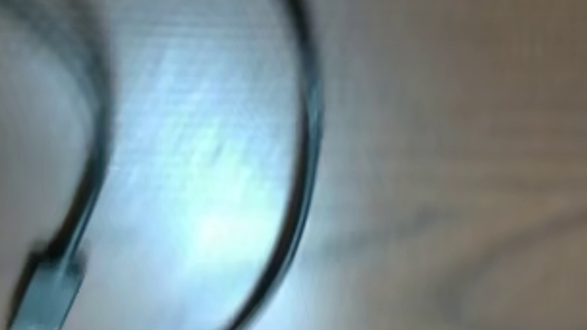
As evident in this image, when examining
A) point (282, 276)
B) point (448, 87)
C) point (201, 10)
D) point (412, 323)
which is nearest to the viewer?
point (201, 10)

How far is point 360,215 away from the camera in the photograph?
202mm

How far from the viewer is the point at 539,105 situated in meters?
0.189

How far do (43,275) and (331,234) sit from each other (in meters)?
0.087

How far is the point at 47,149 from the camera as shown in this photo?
0.175 meters

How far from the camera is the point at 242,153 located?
18.4 centimetres

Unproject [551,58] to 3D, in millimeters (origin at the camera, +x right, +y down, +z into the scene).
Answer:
(77, -32, 181)

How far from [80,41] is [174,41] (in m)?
0.022

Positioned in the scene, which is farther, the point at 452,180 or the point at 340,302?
the point at 340,302

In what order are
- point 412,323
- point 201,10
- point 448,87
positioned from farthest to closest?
point 412,323
point 448,87
point 201,10

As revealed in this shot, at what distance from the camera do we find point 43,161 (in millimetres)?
177

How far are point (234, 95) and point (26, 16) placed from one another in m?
0.053

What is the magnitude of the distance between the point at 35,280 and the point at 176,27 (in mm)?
89

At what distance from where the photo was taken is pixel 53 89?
16.6 centimetres

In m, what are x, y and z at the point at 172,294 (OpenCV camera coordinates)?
(-0.039, 0.042, 0.208)

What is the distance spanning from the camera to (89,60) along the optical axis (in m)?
0.164

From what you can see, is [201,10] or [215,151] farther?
[215,151]

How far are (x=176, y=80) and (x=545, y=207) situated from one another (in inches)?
5.19

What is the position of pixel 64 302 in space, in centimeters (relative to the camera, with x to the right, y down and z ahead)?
(-7.0, 4.2, 20.0)

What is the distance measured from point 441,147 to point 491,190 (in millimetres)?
27

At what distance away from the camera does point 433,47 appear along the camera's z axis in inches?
6.86

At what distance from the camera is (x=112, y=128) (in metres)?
0.174
